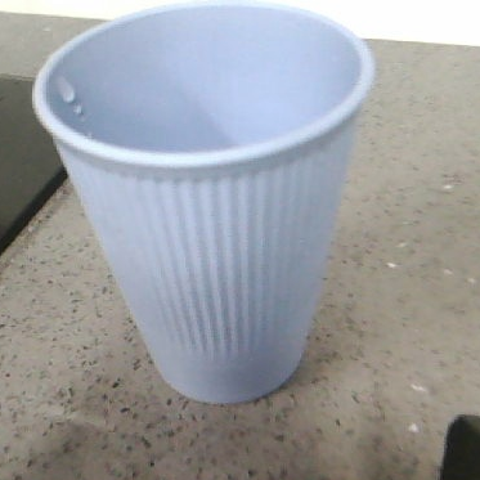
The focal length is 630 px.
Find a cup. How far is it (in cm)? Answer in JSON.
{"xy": [167, 173], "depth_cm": 13.1}
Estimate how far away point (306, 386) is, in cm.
21.5
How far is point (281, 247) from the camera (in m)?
0.155
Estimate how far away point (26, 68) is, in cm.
40.6
